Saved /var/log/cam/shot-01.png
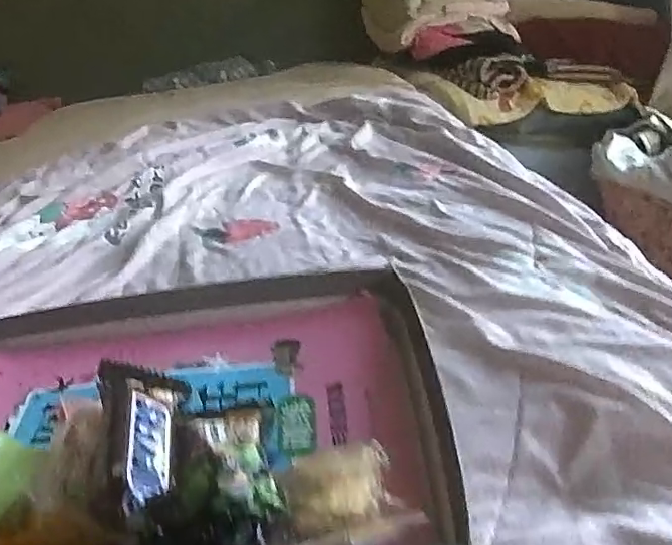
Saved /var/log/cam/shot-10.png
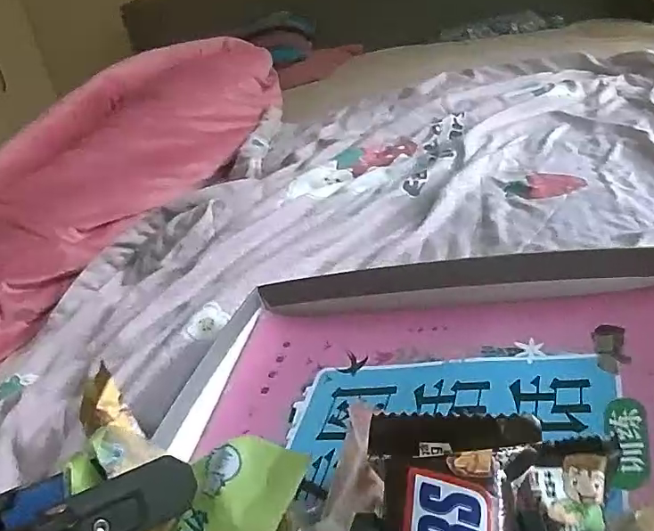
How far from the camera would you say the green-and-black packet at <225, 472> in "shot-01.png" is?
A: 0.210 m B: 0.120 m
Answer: A
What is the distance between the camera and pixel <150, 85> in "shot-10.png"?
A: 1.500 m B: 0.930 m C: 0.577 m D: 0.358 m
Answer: B
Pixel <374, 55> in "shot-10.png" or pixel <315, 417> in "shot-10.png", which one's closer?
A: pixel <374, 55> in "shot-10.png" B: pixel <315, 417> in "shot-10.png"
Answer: B
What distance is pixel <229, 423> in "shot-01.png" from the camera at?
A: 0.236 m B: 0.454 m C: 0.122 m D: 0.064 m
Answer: A
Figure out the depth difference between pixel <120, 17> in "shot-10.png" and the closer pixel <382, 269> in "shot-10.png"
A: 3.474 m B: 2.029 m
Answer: B
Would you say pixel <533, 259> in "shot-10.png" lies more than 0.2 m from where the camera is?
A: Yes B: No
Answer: A
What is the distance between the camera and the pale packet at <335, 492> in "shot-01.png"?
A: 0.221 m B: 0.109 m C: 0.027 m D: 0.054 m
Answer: A
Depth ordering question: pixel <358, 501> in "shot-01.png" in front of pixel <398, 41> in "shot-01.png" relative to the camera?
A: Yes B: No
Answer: A
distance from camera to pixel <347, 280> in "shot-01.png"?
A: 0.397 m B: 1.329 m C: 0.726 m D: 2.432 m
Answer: A
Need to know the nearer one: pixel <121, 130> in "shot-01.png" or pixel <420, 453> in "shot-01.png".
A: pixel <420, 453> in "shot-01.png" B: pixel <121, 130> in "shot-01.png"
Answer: A
